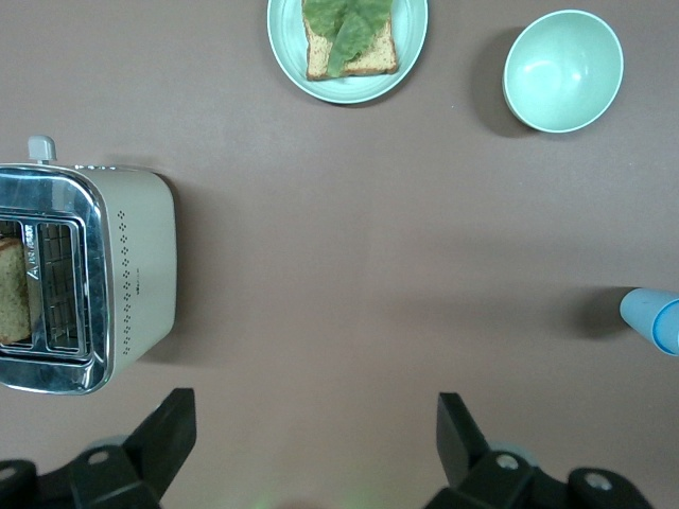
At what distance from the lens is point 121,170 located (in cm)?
51.2

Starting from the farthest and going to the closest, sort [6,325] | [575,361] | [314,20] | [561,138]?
1. [575,361]
2. [561,138]
3. [314,20]
4. [6,325]

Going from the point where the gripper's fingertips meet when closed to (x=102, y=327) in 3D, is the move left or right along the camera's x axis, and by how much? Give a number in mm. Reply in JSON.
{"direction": "left", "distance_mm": 252}

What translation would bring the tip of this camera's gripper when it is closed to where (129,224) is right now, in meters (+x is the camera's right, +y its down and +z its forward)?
(-0.232, -0.102, 0.302)

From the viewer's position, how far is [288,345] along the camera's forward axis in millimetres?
617

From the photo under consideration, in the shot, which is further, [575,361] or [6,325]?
[575,361]

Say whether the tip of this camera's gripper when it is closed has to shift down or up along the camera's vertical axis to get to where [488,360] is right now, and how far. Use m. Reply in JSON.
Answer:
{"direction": "down", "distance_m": 0.087}

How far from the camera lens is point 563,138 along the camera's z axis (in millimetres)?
540

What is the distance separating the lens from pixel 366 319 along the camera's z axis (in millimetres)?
602

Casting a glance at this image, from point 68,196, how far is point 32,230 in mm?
56

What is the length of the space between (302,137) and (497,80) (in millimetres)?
265

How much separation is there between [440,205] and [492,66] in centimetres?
18.9

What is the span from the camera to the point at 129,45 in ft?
1.79

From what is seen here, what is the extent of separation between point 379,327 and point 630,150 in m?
0.41

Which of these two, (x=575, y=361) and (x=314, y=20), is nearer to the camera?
(x=314, y=20)

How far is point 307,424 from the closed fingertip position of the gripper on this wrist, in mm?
518

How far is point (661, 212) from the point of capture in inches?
21.74

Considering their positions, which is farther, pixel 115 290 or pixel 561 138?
pixel 561 138

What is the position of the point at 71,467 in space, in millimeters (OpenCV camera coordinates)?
(-69, 53, 104)

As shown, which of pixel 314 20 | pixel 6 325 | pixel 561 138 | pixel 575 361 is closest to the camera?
pixel 6 325

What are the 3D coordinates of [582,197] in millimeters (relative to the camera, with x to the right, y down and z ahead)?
(326, -83, 553)

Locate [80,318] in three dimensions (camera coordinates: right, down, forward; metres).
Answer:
(-0.288, 0.065, 0.448)

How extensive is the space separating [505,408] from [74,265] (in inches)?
23.77

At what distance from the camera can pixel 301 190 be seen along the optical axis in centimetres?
57.1

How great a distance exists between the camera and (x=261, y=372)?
62.8 cm

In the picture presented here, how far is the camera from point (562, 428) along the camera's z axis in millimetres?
621

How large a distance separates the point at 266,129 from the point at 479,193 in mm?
301
